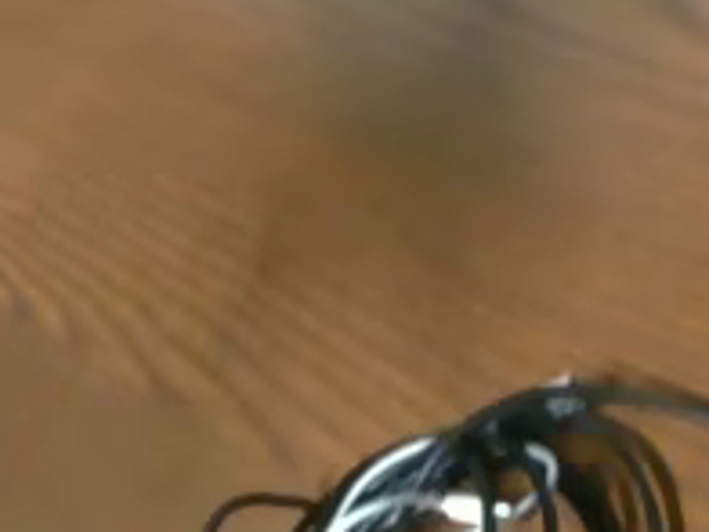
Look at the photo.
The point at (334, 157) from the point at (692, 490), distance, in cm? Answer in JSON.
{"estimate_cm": 24.8}
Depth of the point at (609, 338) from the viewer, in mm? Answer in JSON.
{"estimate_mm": 402}
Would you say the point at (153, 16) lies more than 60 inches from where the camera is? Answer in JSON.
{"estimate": false}
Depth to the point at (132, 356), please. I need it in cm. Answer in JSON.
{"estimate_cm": 55.1}
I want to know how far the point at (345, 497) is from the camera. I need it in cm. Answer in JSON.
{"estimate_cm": 40.5}
